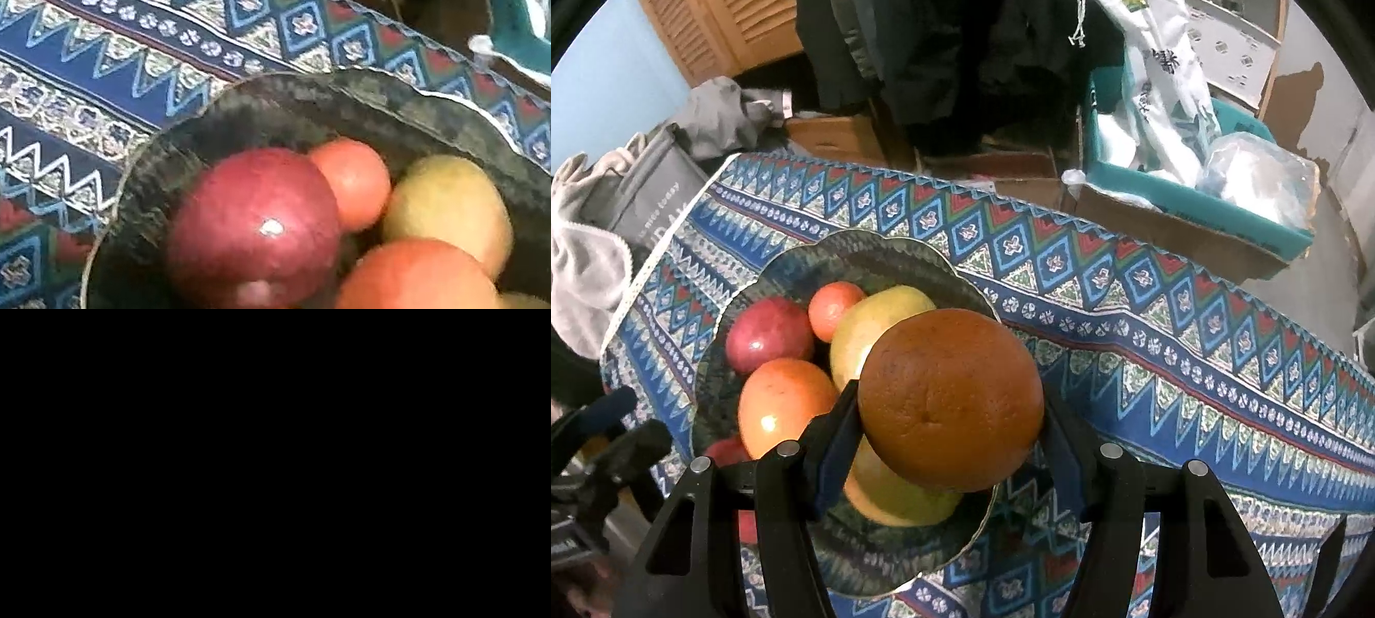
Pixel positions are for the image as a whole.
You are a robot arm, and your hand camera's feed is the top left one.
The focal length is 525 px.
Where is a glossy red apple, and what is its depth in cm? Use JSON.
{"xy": [253, 231], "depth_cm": 19.2}
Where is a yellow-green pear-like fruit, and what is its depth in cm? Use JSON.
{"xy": [448, 209], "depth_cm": 21.4}
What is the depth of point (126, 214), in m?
0.205
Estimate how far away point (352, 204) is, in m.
0.234
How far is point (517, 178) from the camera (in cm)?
25.2
